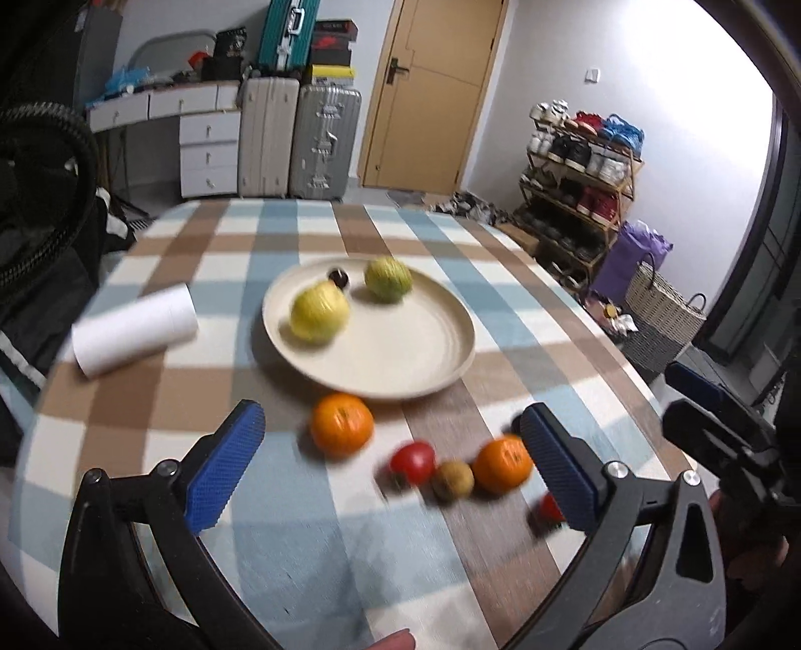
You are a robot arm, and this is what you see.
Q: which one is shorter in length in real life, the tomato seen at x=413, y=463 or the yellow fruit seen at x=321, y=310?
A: tomato
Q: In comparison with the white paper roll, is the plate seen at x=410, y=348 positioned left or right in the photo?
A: right
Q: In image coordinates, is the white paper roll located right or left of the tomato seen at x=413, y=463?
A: left
